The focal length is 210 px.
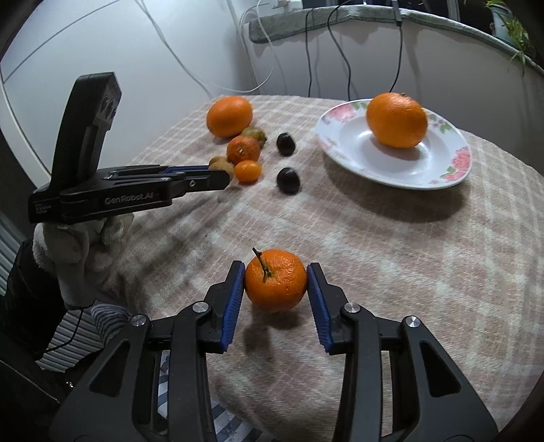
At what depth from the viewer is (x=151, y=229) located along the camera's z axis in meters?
0.22

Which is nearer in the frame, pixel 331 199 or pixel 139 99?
pixel 331 199

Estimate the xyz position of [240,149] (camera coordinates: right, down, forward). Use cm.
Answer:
(-3.7, -7.4, 22.6)

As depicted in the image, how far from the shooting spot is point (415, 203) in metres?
0.16

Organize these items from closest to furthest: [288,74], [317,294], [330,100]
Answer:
[317,294], [330,100], [288,74]

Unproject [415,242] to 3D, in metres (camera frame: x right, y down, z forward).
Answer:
(0.113, 0.022, 0.138)

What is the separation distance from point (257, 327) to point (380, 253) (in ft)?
0.34

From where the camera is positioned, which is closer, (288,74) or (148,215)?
(148,215)

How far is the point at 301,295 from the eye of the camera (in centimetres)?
11.0

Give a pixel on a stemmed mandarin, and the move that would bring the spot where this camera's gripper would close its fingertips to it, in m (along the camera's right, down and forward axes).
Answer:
(275, 281), offset (0.000, -0.002, -0.023)

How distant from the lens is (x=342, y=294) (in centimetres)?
8.9

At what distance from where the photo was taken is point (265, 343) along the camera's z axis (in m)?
0.12

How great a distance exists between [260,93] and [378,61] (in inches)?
16.22

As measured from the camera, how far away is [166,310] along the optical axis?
0.484 feet

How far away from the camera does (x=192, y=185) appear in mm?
160

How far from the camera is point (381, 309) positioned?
11.5 centimetres

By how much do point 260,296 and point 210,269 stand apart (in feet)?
0.25
